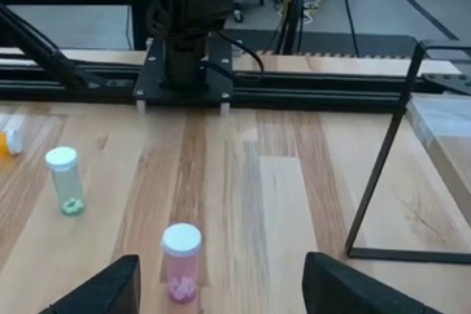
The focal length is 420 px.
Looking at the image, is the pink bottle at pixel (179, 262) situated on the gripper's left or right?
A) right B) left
B)

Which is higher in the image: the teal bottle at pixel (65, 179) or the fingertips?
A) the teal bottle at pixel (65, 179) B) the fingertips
A)

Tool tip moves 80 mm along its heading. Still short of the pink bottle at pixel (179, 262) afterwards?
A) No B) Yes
B)

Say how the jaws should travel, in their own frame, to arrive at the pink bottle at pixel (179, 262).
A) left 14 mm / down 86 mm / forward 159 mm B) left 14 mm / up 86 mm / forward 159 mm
A)

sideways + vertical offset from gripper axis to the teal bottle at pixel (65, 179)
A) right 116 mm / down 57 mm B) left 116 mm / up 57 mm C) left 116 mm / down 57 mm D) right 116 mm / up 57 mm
C)

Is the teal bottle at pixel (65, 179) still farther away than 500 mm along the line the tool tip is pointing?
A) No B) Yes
A)

